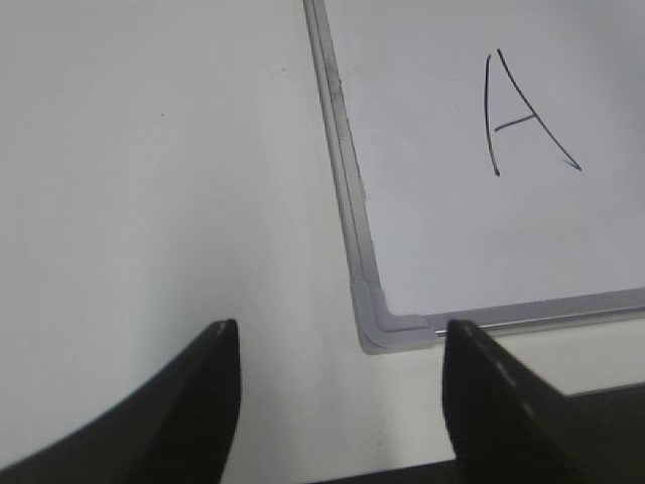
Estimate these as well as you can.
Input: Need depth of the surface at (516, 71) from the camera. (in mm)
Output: 423 millimetres.
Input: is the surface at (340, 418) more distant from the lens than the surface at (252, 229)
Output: No.
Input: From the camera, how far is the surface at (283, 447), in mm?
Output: 295 millimetres.
